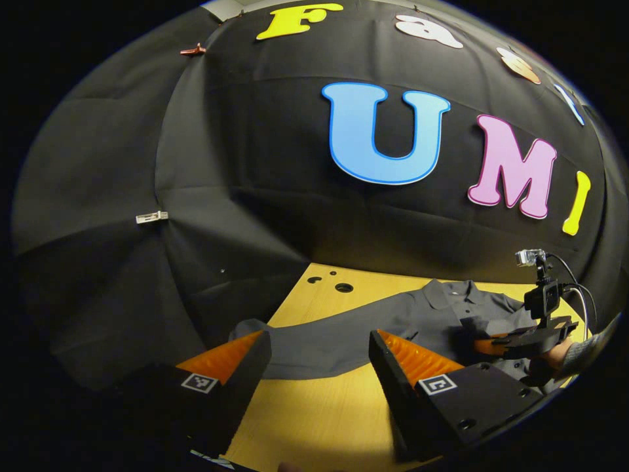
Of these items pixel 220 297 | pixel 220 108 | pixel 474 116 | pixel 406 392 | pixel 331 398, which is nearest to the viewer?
pixel 406 392

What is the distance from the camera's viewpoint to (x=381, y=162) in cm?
48.0

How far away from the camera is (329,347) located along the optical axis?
0.357 m

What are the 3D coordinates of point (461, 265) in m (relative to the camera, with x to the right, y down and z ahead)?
(0.496, 0.111, 0.576)

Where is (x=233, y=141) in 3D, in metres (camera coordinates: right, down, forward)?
(-0.236, -0.313, 0.521)

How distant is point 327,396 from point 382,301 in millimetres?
339

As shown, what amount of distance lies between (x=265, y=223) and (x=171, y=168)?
347 mm

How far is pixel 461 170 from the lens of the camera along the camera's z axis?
17.20 inches

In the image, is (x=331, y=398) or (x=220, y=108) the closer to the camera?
(x=331, y=398)

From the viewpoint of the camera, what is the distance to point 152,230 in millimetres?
425

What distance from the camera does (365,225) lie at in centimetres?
59.3

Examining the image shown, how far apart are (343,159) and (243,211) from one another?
13.31 inches

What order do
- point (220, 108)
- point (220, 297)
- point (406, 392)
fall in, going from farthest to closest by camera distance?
point (220, 297) → point (220, 108) → point (406, 392)

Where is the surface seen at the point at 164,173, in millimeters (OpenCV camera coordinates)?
(-399, -190, 427)

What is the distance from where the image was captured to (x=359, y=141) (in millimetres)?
466

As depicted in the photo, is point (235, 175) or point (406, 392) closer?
point (406, 392)

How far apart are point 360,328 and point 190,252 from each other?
506 mm

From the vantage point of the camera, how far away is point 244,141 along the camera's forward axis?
521 mm

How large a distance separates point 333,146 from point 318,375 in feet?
1.859

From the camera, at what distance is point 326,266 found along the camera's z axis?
2.340ft

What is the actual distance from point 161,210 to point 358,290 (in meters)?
0.605

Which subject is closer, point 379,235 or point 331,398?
point 331,398

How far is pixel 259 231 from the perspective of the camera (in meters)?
0.637
